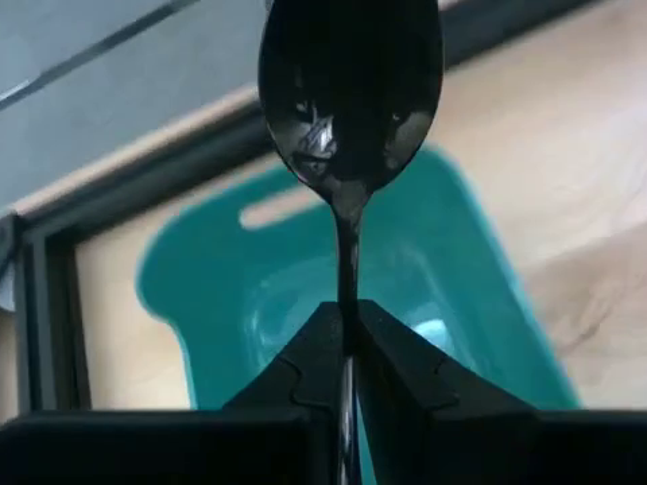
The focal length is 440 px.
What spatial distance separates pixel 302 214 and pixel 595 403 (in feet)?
0.380

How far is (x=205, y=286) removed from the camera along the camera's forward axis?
6.14 inches

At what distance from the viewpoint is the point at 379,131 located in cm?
9.9

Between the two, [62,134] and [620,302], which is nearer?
[620,302]

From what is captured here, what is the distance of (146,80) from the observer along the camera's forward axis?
4.993ft

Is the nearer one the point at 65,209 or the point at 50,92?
the point at 65,209

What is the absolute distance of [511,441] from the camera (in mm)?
38

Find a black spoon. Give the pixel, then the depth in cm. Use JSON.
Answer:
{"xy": [348, 81], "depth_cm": 9.6}

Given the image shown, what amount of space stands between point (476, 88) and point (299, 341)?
0.157 m

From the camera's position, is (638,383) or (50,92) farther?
(50,92)

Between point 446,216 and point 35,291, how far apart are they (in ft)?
0.601

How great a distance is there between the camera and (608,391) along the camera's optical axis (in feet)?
0.471

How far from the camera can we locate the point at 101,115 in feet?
5.003

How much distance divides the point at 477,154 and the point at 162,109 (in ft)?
4.806

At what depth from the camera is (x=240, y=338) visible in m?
0.170

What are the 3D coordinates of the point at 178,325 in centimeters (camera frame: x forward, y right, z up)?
(14.6, -4.9, -2.8)

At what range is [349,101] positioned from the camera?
0.319 feet

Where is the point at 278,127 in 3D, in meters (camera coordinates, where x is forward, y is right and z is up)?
(0.098, -0.010, 0.026)
